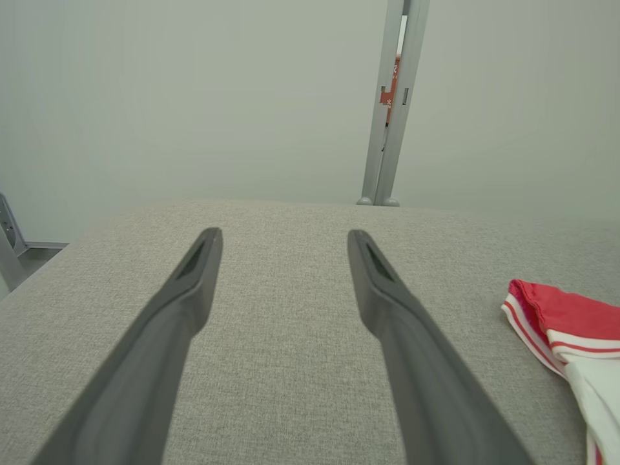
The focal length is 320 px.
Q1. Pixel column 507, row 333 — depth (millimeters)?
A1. 269

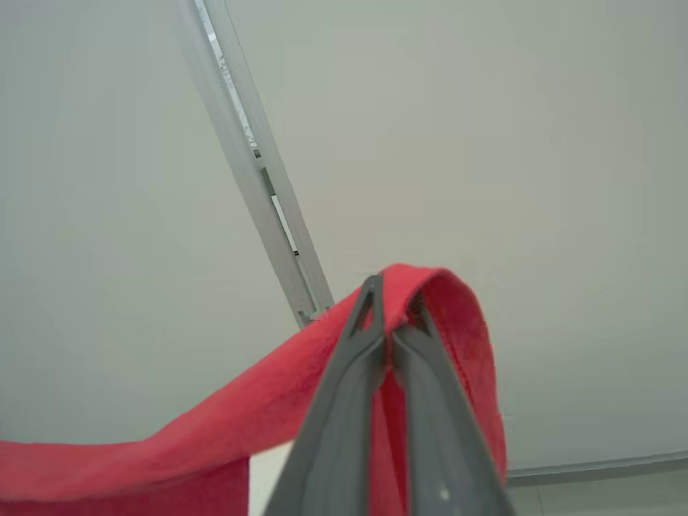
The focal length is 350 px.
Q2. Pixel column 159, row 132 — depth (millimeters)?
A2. 582

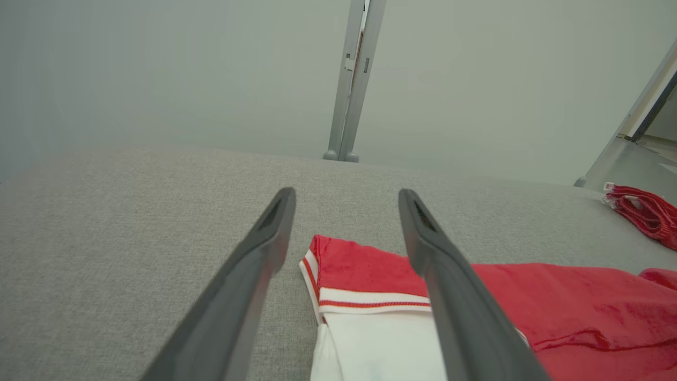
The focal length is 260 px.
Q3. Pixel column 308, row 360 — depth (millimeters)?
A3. 177

